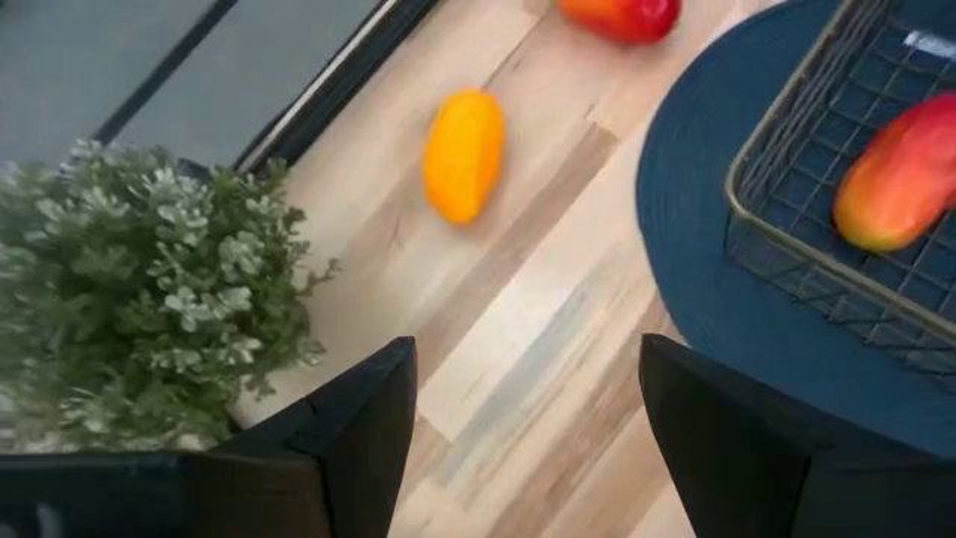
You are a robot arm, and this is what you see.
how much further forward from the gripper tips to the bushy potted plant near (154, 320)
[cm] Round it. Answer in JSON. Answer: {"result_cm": 11}
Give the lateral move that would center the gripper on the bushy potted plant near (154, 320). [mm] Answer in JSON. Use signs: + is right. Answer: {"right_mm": -167}
